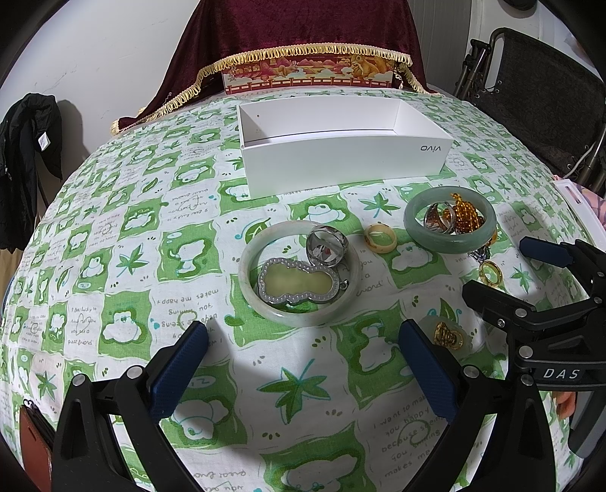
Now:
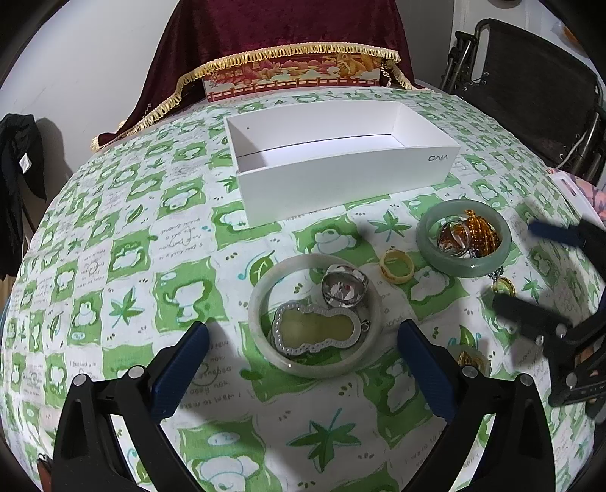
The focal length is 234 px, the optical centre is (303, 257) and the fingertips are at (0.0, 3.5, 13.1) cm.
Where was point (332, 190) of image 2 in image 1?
[328, 171]
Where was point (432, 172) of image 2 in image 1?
[426, 162]
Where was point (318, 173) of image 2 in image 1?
[314, 153]
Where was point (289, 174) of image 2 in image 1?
[288, 152]
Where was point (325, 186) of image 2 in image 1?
[321, 165]
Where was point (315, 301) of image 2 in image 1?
[300, 260]
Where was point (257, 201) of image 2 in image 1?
[258, 175]
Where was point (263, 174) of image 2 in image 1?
[265, 150]
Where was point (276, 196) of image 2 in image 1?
[275, 171]
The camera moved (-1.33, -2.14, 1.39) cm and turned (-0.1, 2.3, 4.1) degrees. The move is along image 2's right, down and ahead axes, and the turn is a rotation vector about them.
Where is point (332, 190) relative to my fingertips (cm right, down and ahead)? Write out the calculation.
Match in image 1: (328, 171)
Lens distortion: small
Without the rotation = (328, 171) rotated by (0.1, -2.3, -4.1) degrees = (312, 170)
Disparity in x = 312 - 332 = -20 px
Pixels from centre = 312 - 303 = 9 px
Depth = (focal length * move right - pixels from centre * move ahead) / disparity = (234 * (-1.33) - 9 * 1.39) / (-20) = (-311.22 - 12.51) / (-20) = -323.73 / (-20) = 16.2 cm
Right of the camera ≈ 2.1 cm
Down from the camera ≈ -4.8 cm
Offset = (right, down, depth) - fingertips = (2.1, -4.8, 16.2) - (0.0, 3.5, 13.1) = (2.1, -8.3, 3.1) cm
Between the fingers? no
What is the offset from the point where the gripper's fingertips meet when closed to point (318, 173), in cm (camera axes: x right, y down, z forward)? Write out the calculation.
Match in image 1: (314, 153)
Lens distortion: small
Without the rotation = (314, 153) rotated by (0.1, -2.3, -4.1) degrees = (297, 152)
Disparity in x = 297 - 318 = -21 px
Pixels from centre = 297 - 303 = -6 px
Depth = (focal length * move right - pixels from centre * move ahead) / disparity = (234 * (-1.33) - (-6) * 1.39) / (-21) = (-311.22 - (-8.34)) / (-21) = -302.88 / (-21) = 14.4 cm
Right of the camera ≈ 1.0 cm
Down from the camera ≈ -5.4 cm
Offset = (right, down, depth) - fingertips = (1.0, -5.4, 14.4) - (0.0, 3.5, 13.1) = (1.0, -8.9, 1.3) cm
Between the fingers? no
